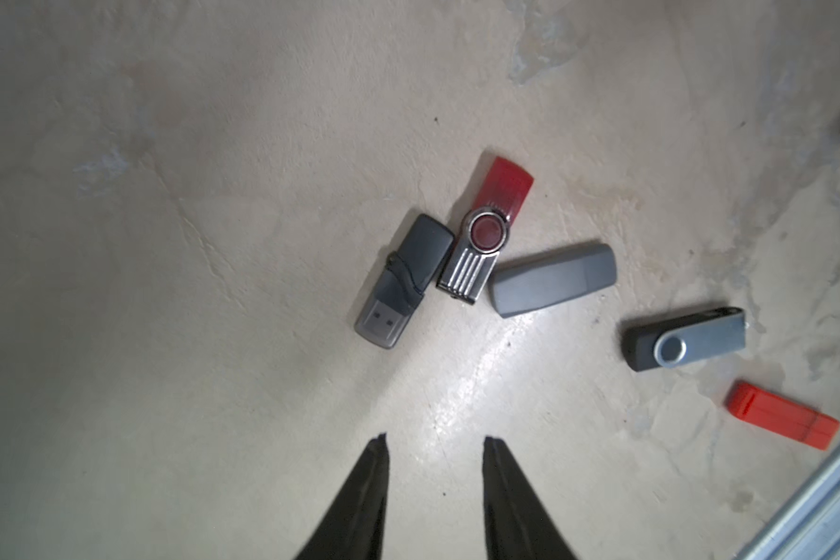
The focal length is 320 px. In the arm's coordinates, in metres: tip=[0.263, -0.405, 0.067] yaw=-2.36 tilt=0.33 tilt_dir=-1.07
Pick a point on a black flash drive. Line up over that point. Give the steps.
Black flash drive: at (413, 264)
Going straight down, the gripper lands at: (431, 381)
Offset right in the picture ≈ -0.007 m
Offset up in the picture ≈ 0.049 m
Picture right, in the arm's axes = (cos(yaw), sin(yaw)) = (cos(-2.36), sin(-2.36)) = (-0.710, -0.704)
Picture up, in the arm's axes = (-sin(yaw), cos(yaw)) = (0.704, -0.710)
Move = offset right * picture right + offset up * picture up = -0.007 * (-0.710, -0.704) + 0.049 * (0.704, -0.710) = (0.039, -0.030) m
Goal = tip + move = (0.263, -0.405) + (0.039, -0.030) = (0.302, -0.435) m
Length of the move = sqrt(0.039^2 + (-0.030)^2) = 0.049 m
Already lined up (within 0.02 m)? 0.049 >= 0.02, so no
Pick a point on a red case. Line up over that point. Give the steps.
Red case: at (760, 408)
Going straight down, the gripper lands at: (431, 381)
Offset right in the picture ≈ 0.163 m
Offset up in the picture ≈ -0.021 m
Picture right, in the arm's axes = (cos(yaw), sin(yaw)) = (cos(-2.36), sin(-2.36)) = (-0.710, -0.704)
Picture up, in the arm's axes = (-sin(yaw), cos(yaw)) = (0.704, -0.710)
Move = offset right * picture right + offset up * picture up = 0.163 * (-0.710, -0.704) + (-0.021) * (0.704, -0.710) = (-0.131, -0.100) m
Goal = tip + move = (0.263, -0.405) + (-0.131, -0.100) = (0.132, -0.505) m
Length of the move = sqrt((-0.131)^2 + (-0.100)^2) = 0.165 m
Already lined up (within 0.02 m)? 0.165 >= 0.02, so no
